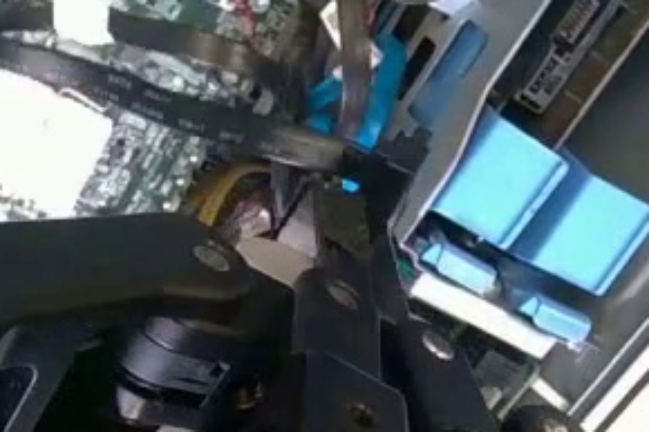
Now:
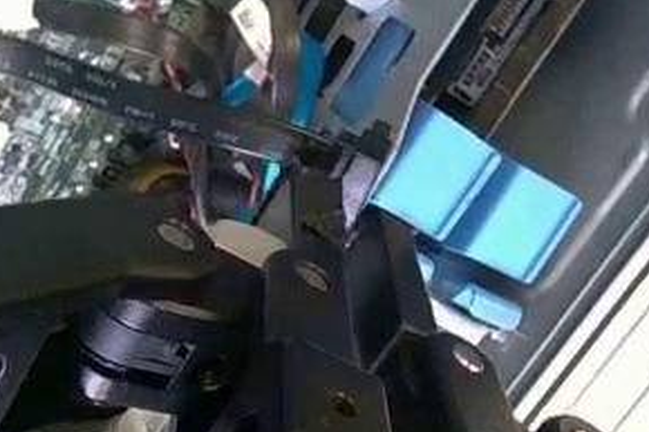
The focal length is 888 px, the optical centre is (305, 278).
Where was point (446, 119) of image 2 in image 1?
[510, 128]
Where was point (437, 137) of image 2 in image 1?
[501, 146]
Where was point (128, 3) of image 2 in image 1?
[226, 4]
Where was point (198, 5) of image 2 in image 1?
[295, 4]
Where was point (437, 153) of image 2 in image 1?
[500, 162]
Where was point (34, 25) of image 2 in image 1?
[109, 40]
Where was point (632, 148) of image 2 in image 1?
out of view
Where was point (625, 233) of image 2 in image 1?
out of view
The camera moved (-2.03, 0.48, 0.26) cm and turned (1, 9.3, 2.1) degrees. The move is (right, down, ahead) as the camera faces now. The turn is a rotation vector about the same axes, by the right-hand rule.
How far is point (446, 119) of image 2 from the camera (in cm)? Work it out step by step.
In image 1: (510, 128)
Lens distortion: small
With the camera's turn undone = (510, 128) rotated by (-1, -9.3, -2.1) degrees = (357, 143)
Disparity in x = 357 − 446 = -89 px
Pixels from centre = 357 − 305 = 52 px
Depth = (focal length × move right − pixels from centre × move ahead) / disparity = (888 × (-2.03) − 52 × 0.26) / (-89) = (-1802.64 − 13.52) / (-89) = -1816.16 / (-89) = 20.4 cm
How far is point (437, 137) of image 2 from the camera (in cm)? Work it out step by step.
In image 1: (501, 146)
Lens distortion: small
With the camera's turn undone = (501, 146) rotated by (-1, -9.3, -2.1) degrees = (349, 160)
Disparity in x = 349 − 437 = -88 px
Pixels from centre = 349 − 305 = 44 px
Depth = (focal length × move right − pixels from centre × move ahead) / disparity = (888 × (-2.03) − 44 × 0.26) / (-88) = (-1802.64 − 11.44) / (-88) = -1814.08 / (-88) = 20.6 cm
